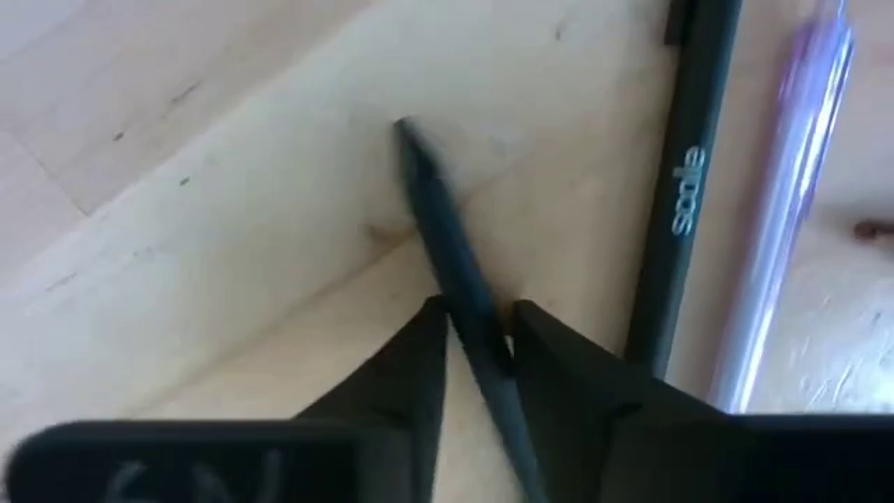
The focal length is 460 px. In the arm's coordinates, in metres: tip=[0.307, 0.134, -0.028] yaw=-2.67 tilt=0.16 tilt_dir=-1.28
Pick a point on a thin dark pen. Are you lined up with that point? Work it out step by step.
Thin dark pen: at (440, 239)
Spot straight below the gripper: (488, 326)
Error right in the image ≈ -0.012 m
Error up in the image ≈ 0.025 m
Image right, in the arm's axes = (cos(yaw), sin(yaw)) = (cos(-2.67), sin(-2.67)) = (-0.891, -0.454)
Image up, in the arm's axes = (-sin(yaw), cos(yaw)) = (0.454, -0.891)
Move = error right × image right + error up × image up = -0.012 × (-0.891, -0.454) + 0.025 × (0.454, -0.891) = (0.022, -0.017) m
Target = tip + move = (0.307, 0.134) + (0.022, -0.017) = (0.329, 0.117) m
Length of the move = √(0.022² + (-0.017)²) = 0.028 m
Lined up (within 0.02 m)? 0.028 ≥ 0.02, so no
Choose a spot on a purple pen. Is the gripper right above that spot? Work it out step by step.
Purple pen: at (789, 182)
Spot straight below the gripper: (488, 326)
Error right in the image ≈ 0.051 m
Error up in the image ≈ 0.036 m
Image right, in the arm's axes = (cos(yaw), sin(yaw)) = (cos(-2.67), sin(-2.67)) = (-0.891, -0.454)
Image up, in the arm's axes = (-sin(yaw), cos(yaw)) = (0.454, -0.891)
Move = error right × image right + error up × image up = 0.051 × (-0.891, -0.454) + 0.036 × (0.454, -0.891) = (-0.029, -0.055) m
Target = tip + move = (0.307, 0.134) + (-0.029, -0.055) = (0.278, 0.079) m
Length of the move = √((-0.029)² + (-0.055)²) = 0.062 m
Lined up (within 0.02 m)? 0.062 ≥ 0.02, so no
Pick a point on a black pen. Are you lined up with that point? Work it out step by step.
Black pen: at (686, 196)
Spot straight below the gripper: (488, 326)
Error right in the image ≈ 0.032 m
Error up in the image ≈ 0.033 m
Image right, in the arm's axes = (cos(yaw), sin(yaw)) = (cos(-2.67), sin(-2.67)) = (-0.891, -0.454)
Image up, in the arm's axes = (-sin(yaw), cos(yaw)) = (0.454, -0.891)
Move = error right × image right + error up × image up = 0.032 × (-0.891, -0.454) + 0.033 × (0.454, -0.891) = (-0.014, -0.044) m
Target = tip + move = (0.307, 0.134) + (-0.014, -0.044) = (0.293, 0.090) m
Length of the move = √((-0.014)² + (-0.044)²) = 0.046 m
Lined up (within 0.02 m)? 0.046 ≥ 0.02, so no
